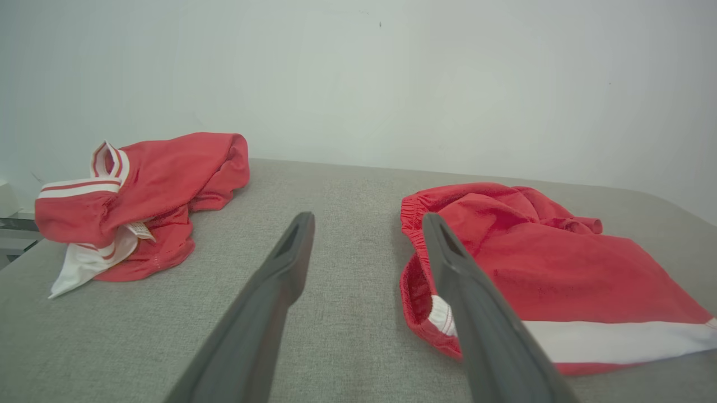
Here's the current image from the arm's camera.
> Quick sanity check: point (536,186) more than 80 cm out from the camera?
nope
> Estimate, in the real 3D scene, the distance from point (223,233) to point (226,252). No need to be exact.
about 3 cm
> Tell which is farther away: point (223,233) or point (395,46).
point (395,46)
> Taking 20 cm as the threshold, is point (498,230) beyond it from the camera?
yep
